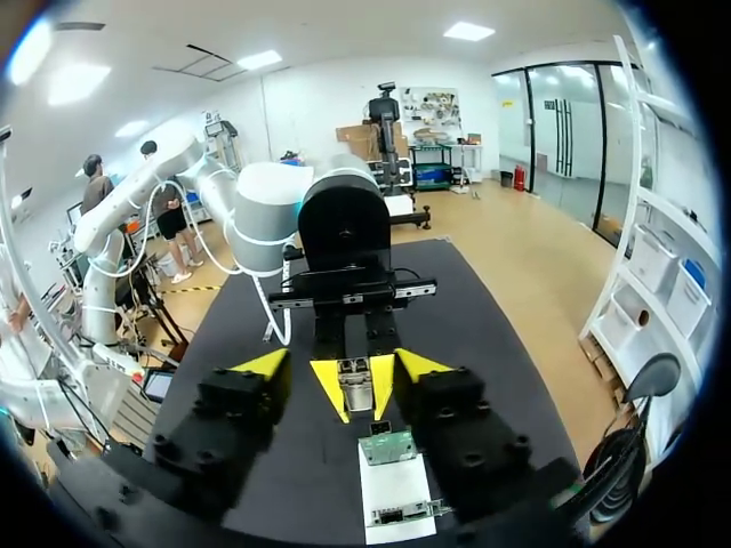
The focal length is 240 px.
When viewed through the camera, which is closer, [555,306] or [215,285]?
[555,306]

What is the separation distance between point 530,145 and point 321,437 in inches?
182.46

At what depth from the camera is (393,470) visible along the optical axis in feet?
0.675

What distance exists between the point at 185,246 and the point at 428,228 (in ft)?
9.663

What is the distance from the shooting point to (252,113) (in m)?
3.178

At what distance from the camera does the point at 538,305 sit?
4.121 feet

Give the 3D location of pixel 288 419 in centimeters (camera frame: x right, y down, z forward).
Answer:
(-9.2, 22.8, 29.8)

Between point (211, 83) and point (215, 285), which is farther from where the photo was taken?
point (211, 83)

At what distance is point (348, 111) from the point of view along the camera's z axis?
3276 mm

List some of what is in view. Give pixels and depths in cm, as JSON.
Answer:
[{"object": "module", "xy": [358, 394], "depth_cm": 14.0}]

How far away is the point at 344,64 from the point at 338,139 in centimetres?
139.7

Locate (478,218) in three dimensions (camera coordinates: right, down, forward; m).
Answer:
(1.485, -0.562, 2.497)

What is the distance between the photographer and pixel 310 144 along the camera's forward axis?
351.0 centimetres

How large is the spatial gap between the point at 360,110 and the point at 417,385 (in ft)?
13.415

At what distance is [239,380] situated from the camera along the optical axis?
8.1cm

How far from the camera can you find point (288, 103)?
3.140 meters

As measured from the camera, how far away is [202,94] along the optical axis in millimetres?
2806

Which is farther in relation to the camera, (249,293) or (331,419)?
(249,293)
